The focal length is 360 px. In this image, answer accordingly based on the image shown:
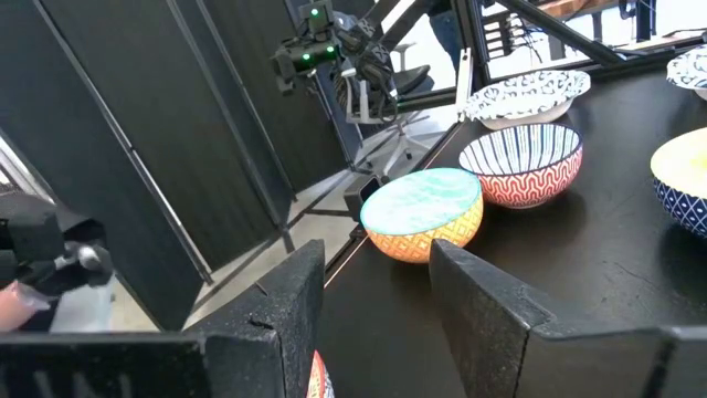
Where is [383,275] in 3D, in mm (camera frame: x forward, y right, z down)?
(334, 29, 72)

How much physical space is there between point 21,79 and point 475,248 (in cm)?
190.1

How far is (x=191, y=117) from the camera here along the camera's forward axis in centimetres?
203.4

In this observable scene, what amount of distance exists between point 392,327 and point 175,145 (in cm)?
206.2

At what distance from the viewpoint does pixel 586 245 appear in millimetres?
277

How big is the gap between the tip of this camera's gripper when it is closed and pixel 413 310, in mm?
193

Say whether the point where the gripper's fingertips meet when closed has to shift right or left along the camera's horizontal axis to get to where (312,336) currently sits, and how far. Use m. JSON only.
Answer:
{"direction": "left", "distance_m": 0.020}

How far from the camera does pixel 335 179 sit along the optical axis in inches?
119.00

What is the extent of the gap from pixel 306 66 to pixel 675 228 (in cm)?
80.1

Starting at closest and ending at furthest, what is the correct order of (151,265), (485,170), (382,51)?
(485,170)
(382,51)
(151,265)

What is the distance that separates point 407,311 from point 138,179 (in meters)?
2.005

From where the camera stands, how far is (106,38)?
1765 millimetres

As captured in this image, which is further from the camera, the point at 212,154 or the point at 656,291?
the point at 212,154

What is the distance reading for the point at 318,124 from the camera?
9.356 feet

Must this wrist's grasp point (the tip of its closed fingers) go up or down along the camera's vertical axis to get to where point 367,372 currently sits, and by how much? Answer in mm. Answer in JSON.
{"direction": "down", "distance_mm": 104}

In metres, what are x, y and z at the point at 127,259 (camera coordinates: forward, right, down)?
(1.699, -1.076, 0.292)

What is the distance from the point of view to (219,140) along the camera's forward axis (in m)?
2.133

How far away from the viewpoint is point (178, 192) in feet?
6.781

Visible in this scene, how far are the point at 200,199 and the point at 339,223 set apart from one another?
2.837 feet

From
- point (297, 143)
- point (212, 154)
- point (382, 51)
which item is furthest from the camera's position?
point (297, 143)

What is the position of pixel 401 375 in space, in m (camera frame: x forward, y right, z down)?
(0.239, 0.033, 0.119)

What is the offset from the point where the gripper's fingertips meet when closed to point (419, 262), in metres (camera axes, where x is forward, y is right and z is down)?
(0.221, 0.050, 0.041)

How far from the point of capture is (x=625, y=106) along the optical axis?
0.476m

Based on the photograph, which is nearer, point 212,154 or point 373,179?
point 373,179

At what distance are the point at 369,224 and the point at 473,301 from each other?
10.14 inches

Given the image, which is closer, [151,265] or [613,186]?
[613,186]

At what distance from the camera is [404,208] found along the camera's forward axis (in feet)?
1.171
